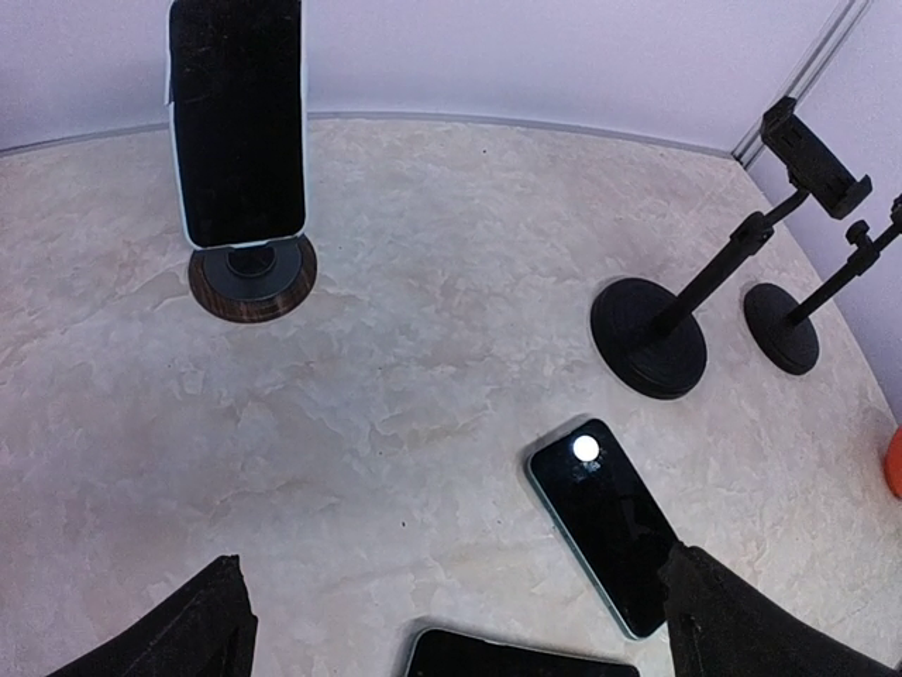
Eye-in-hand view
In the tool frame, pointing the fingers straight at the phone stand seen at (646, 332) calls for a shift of 15.7 centimeters to the right and 7.6 centimeters down.
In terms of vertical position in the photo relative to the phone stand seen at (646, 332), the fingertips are further down.
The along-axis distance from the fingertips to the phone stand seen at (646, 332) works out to 28.4 centimeters.
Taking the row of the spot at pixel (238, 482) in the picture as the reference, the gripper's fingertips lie below it.
